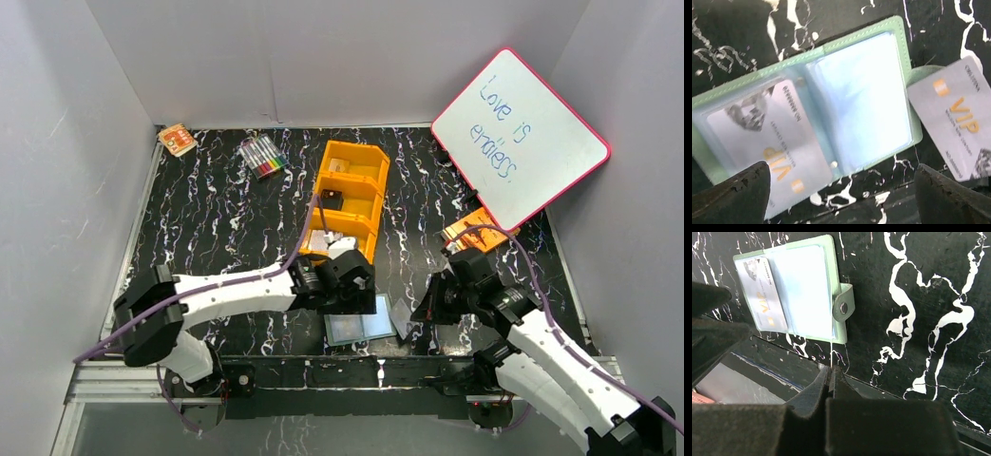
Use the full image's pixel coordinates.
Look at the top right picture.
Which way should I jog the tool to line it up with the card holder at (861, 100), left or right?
Right.
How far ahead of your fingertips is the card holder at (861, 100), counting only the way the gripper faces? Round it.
6 cm.
